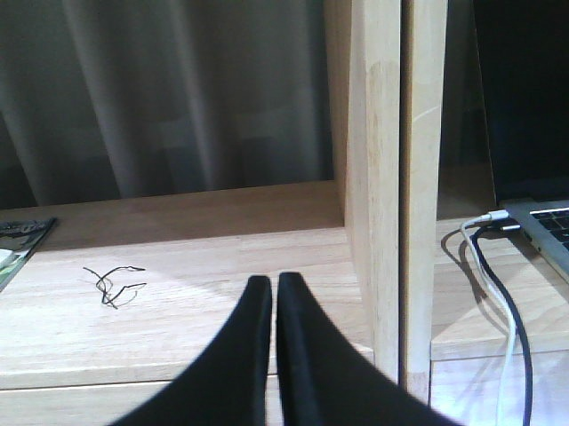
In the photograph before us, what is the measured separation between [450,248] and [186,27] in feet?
1.377

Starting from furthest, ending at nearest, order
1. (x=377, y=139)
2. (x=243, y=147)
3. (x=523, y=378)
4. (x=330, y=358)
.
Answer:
1. (x=243, y=147)
2. (x=523, y=378)
3. (x=377, y=139)
4. (x=330, y=358)

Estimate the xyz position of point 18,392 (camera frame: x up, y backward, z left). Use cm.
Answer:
(-15.4, -34.4, 19.8)

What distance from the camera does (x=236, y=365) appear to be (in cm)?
7.5

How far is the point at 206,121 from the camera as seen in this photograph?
2.078 ft

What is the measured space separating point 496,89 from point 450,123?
0.111m

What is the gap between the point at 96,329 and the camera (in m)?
0.369

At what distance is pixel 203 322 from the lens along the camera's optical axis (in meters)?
0.361

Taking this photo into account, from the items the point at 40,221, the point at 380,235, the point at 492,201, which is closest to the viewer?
the point at 380,235

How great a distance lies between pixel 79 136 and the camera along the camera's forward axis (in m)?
0.643

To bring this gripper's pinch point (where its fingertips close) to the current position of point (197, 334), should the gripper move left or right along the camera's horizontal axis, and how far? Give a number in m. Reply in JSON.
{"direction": "left", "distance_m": 0.061}

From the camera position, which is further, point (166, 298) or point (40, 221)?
point (40, 221)

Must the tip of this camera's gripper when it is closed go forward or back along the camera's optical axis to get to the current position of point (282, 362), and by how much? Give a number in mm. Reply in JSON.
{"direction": "back", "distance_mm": 26}

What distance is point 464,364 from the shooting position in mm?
330

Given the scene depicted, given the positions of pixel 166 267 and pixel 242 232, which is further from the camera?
pixel 242 232

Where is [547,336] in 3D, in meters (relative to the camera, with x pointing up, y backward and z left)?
(-0.102, -0.319, -0.195)

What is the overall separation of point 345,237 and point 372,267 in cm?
15.7

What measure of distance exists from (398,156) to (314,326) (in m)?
0.191

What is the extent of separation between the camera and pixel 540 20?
0.447 meters

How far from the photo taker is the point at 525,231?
40.5 cm

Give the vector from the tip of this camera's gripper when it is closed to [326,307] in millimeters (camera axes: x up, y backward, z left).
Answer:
(-64, -245, -43)

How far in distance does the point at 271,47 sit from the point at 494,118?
29.2 cm

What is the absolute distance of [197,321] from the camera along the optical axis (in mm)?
362

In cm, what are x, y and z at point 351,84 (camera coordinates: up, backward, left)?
(7.5, -30.2, -5.3)

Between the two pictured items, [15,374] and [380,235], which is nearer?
[380,235]

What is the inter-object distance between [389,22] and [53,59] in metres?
0.525

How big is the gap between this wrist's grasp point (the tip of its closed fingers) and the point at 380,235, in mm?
168
